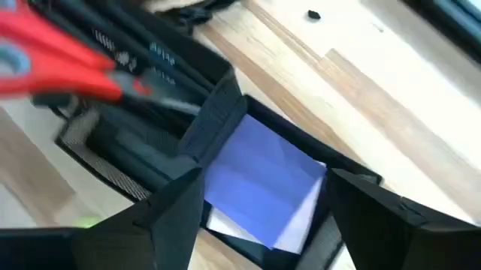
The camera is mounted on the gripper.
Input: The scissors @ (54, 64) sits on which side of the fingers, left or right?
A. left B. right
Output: A.
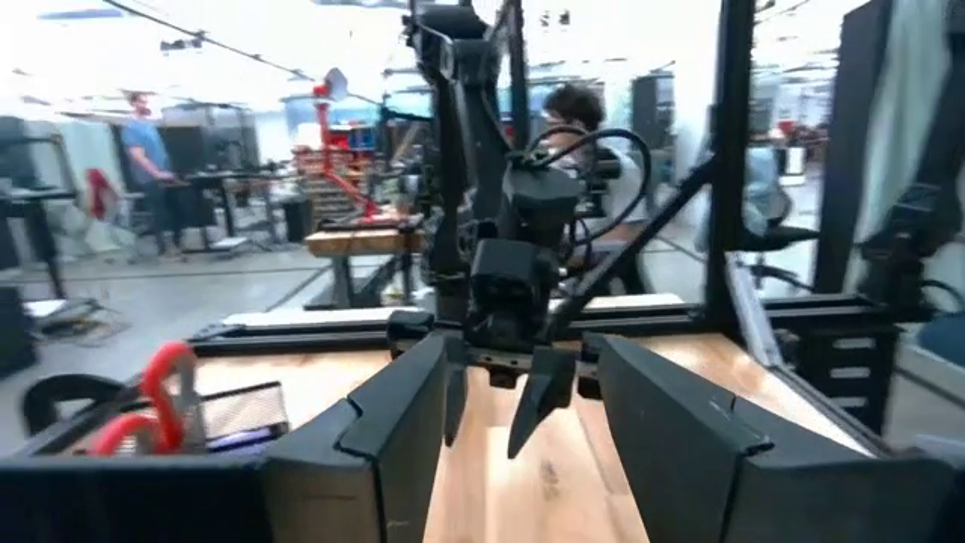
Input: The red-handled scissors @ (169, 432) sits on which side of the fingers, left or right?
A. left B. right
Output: A.
